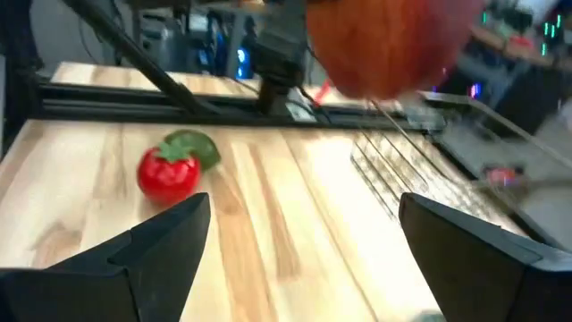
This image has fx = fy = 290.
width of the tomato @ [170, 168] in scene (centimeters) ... 6.5
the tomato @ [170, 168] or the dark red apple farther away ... tomato
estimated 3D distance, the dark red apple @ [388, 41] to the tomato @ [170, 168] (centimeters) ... 27.1
